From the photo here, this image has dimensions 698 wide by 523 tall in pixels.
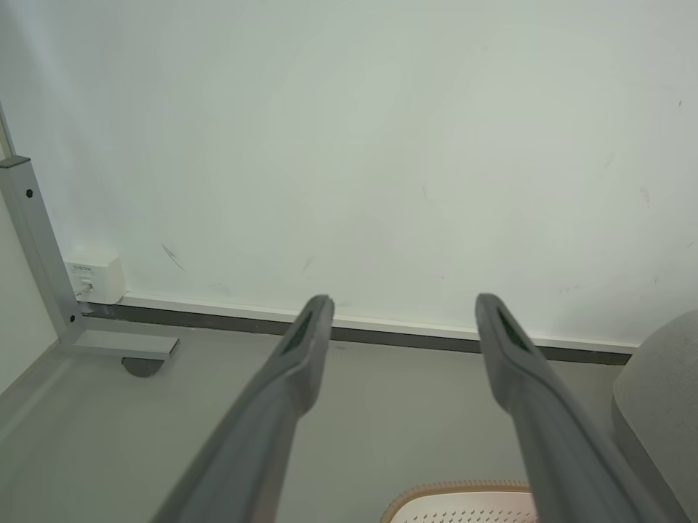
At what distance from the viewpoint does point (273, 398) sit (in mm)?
73

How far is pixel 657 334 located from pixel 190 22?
0.888 metres

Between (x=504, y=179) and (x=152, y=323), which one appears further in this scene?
(x=152, y=323)

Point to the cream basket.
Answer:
(459, 509)

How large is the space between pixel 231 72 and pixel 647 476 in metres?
0.920

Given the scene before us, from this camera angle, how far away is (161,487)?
1.671 feet

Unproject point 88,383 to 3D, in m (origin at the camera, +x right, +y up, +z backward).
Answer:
(-0.463, -0.219, -0.662)

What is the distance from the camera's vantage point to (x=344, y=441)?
0.597 m

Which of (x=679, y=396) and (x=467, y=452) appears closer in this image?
(x=679, y=396)

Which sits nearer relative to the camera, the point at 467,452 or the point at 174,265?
the point at 467,452

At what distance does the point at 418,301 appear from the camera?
74.9cm

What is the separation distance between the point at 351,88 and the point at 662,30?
494mm

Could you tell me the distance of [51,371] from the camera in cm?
65.2

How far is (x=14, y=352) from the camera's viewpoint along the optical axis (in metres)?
0.550

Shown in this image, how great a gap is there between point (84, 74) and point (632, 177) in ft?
3.081

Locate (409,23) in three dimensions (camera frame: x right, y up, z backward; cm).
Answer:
(9.0, 35.2, -52.0)

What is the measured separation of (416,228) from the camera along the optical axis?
671 mm

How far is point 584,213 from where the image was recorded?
63.0 centimetres
